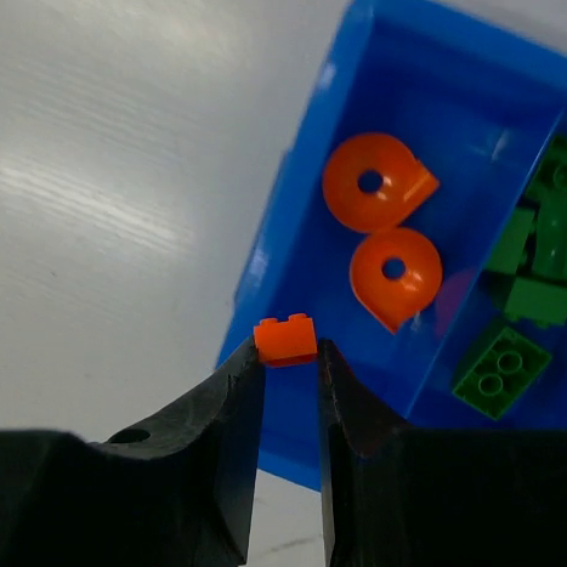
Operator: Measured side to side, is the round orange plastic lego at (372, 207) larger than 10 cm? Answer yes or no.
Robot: No
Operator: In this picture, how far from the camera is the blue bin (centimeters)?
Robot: Approximately 21.7 cm
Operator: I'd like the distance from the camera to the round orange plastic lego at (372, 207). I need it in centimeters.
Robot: Approximately 24.2 cm
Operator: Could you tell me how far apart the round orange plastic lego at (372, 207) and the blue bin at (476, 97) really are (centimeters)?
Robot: Approximately 6.9 cm
